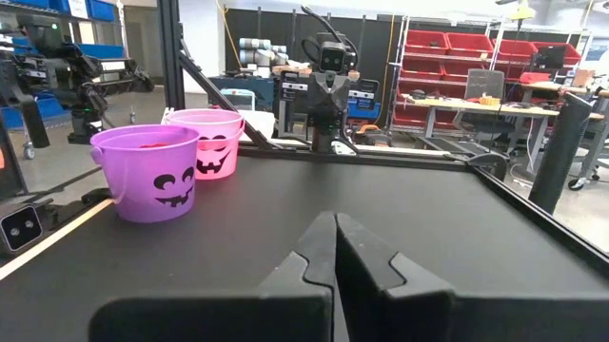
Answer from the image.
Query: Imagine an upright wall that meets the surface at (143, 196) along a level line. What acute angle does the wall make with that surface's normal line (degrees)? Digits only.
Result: 84
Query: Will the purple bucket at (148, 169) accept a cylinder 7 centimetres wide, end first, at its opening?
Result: yes
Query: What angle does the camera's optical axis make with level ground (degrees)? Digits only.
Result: 21
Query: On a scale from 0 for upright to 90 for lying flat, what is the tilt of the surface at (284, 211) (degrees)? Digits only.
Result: 90
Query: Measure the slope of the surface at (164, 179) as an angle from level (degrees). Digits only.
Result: 84
